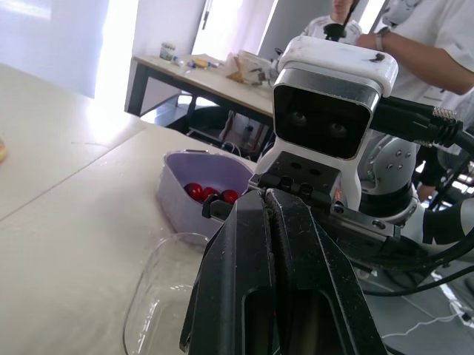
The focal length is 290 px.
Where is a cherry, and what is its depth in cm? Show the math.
Location: (193, 188)
Opposite edges: (188, 183), (201, 197)
Size in the image = √((201 - 188)² + (197 - 183)²) = 19 px
True size ≈ 3.1 cm
Depth = focal length · true size / size in the image = 290 · 3.1 / 19 = 47.3 cm
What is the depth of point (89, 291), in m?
0.285
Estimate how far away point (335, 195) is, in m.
0.138
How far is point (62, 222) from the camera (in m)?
0.348
